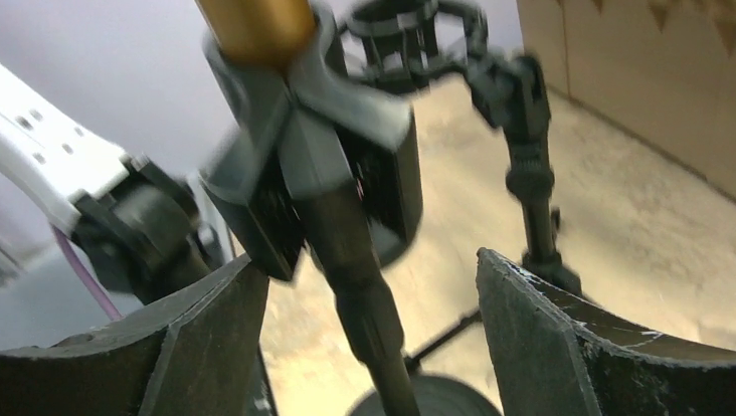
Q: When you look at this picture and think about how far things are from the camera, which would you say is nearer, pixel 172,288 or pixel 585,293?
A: pixel 585,293
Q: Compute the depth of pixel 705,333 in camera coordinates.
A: 26.5 cm
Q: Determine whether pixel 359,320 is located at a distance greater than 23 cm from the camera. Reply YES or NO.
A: NO
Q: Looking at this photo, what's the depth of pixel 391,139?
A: 10.5 cm
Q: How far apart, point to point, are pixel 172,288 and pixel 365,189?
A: 29.8 cm
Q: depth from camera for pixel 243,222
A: 10.4 cm
